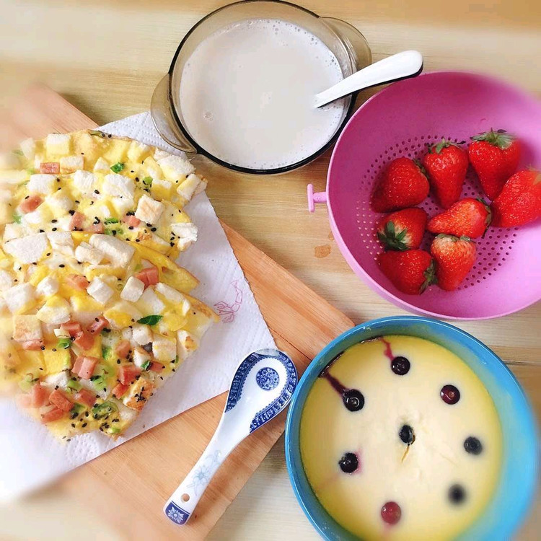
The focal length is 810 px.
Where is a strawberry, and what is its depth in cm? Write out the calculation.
Position in the image: (494, 159)
Edges: (490, 199), (498, 130)
Apparent span = √((498 − 490)² + (199 − 130)²) = 69 px
True span ≈ 4.9 cm
Depth = focal length × true span ÷ apparent span = 810 × 4.9 ÷ 69 = 57.5 cm
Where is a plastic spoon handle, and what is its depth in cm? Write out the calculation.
Position in the image: (375, 75)
Edges: (314, 102), (421, 56)
Apparent span = √((421 − 314)² + (102 − 56)²) = 116 px
True span ≈ 7.9 cm
Depth = focal length × true span ÷ apparent span = 810 × 7.9 ÷ 116 = 55.2 cm
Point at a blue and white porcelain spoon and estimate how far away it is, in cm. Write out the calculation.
Position in the image: (237, 421)
Edges: (171, 519), (285, 353)
Apparent span = √((285 − 171)² + (519 − 353)²) = 201 px
True span ≈ 14.0 cm
Depth = focal length × true span ÷ apparent span = 810 × 14.0 ÷ 201 = 56.4 cm
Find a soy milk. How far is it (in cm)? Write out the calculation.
Position in the image: (260, 94)
Edges: (179, 97), (341, 101)
Apparent span = √((341 − 179)² + (101 − 97)²) = 162 px
True span ≈ 11.6 cm
Depth = focal length × true span ÷ apparent span = 810 × 11.6 ÷ 162 = 58.0 cm
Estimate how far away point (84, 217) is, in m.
0.568
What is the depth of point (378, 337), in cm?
55.1
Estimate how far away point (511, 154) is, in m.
0.570
